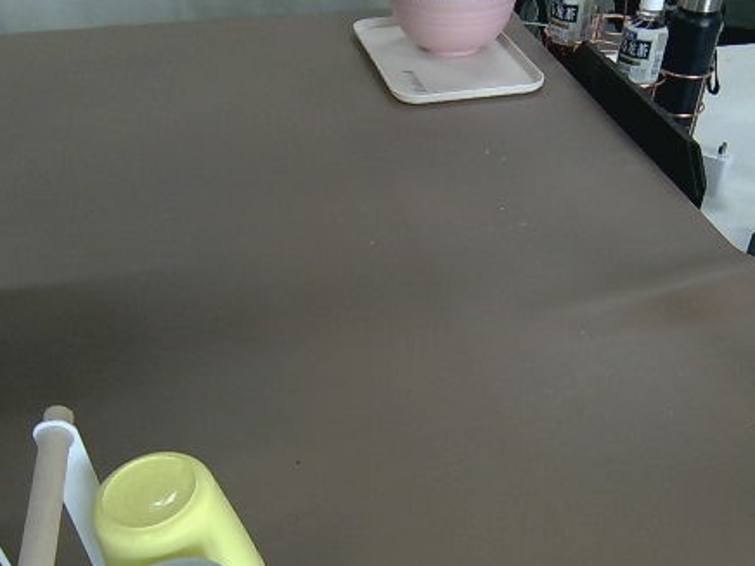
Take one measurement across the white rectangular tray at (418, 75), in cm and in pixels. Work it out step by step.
Physical size ≈ 26.0 cm
Edge pixels: (368, 56), (542, 80)
Size in the image = √((542 - 368)² + (80 - 56)²) = 176 px
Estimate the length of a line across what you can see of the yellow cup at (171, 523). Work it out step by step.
Physical size ≈ 7.8 cm
Edge pixels: (94, 507), (251, 541)
Size in the image = √((251 - 94)² + (541 - 507)²) = 161 px
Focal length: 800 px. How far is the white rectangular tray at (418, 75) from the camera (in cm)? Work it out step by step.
Depth = focal length · physical size / size in the image = 800 · 26.0 / 176 = 118.2 cm
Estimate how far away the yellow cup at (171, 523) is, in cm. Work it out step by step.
Depth = focal length · physical size / size in the image = 800 · 7.8 / 161 = 38.8 cm
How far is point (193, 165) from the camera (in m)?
0.940
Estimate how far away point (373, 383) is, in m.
0.673
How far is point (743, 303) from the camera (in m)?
0.766
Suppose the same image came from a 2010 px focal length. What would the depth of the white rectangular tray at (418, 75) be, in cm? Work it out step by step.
Depth = focal length · physical size / size in the image = 2010 · 26.0 / 176 = 296.9 cm
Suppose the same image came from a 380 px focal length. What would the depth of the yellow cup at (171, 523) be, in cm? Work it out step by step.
Depth = focal length · physical size / size in the image = 380 · 7.8 / 161 = 18.4 cm
